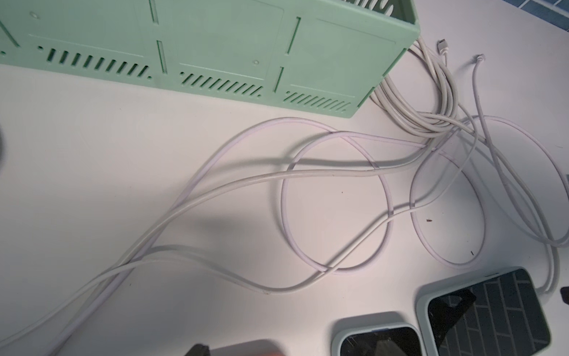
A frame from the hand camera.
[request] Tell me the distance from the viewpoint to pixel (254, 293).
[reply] Approximately 16.1 centimetres.
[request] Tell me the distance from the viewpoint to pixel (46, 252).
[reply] Approximately 13.9 centimetres.
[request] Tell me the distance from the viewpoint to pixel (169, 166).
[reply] Approximately 17.6 centimetres.
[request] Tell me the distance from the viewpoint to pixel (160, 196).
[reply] Approximately 16.8 centimetres.
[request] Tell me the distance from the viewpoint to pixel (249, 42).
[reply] Approximately 16.7 centimetres.
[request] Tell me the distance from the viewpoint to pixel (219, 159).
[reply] Approximately 19.0 centimetres.
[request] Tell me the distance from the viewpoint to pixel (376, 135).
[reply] Approximately 24.9 centimetres.
